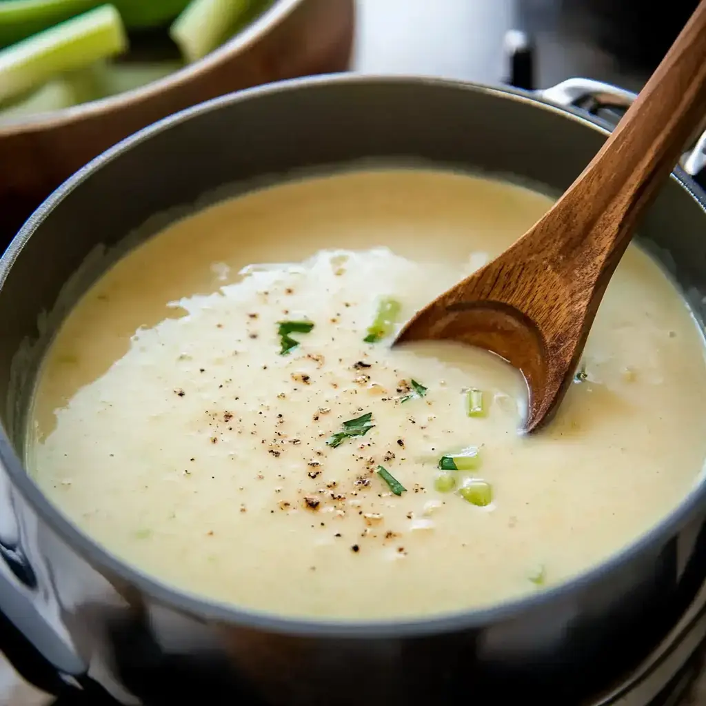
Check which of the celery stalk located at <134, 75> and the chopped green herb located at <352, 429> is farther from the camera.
celery stalk
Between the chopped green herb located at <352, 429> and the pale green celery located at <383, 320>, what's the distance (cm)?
5
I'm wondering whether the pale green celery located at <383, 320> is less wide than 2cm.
yes
